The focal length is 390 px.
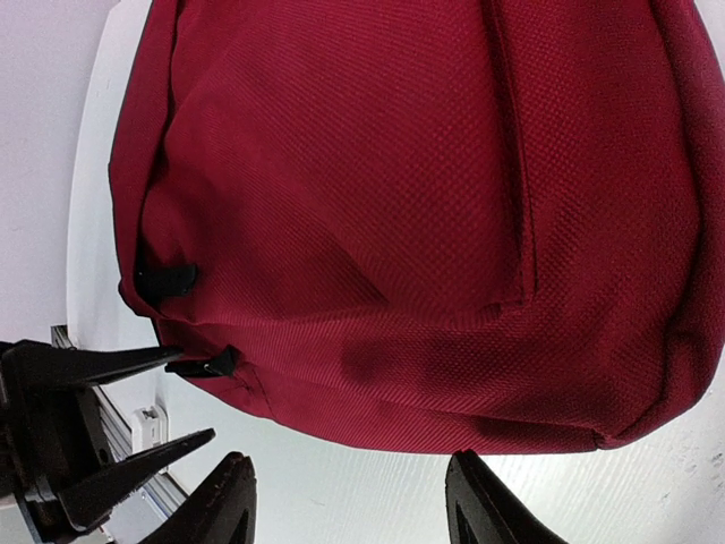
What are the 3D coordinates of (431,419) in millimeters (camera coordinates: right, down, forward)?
(23, 45, 112)

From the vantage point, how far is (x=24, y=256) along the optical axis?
605 mm

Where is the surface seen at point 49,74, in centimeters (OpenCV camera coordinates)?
(-60.6, -39.5, 54.0)

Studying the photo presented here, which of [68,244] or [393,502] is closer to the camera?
[393,502]

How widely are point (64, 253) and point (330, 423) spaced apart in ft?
2.679

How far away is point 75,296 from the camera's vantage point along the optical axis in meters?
0.633

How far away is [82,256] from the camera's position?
591 mm

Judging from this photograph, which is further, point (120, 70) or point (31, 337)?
point (31, 337)

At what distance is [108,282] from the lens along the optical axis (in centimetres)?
50.1

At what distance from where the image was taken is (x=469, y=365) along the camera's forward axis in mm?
91

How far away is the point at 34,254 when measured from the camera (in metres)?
0.623

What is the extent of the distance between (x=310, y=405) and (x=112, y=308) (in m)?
0.469

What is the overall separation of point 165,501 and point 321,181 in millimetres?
523

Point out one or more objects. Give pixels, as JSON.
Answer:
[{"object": "bag", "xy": [431, 193]}]

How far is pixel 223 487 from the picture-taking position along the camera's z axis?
0.069 meters

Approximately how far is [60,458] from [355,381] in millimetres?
142

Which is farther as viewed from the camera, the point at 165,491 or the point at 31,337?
the point at 31,337

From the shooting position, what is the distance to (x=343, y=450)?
254 mm
